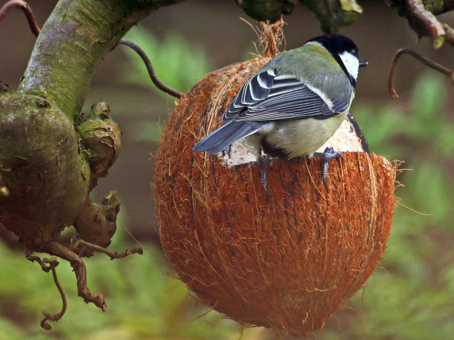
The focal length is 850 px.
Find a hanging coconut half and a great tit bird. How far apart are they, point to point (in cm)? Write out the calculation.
Hanging coconut half: pixel (260, 228), depth ≈ 41.5 cm
Great tit bird: pixel (292, 103), depth ≈ 44.4 cm
Difference in the image plane ≈ 6.5 cm
Depth difference = 44.4 - 41.5 = 2.9 cm
Straight-line distance = √(difference in the image plane² + depth difference²) = √(6.5² + 2.9²) = 7.1 cm
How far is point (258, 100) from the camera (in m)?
0.431
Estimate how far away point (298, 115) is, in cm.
43.8
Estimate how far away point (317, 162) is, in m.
0.429
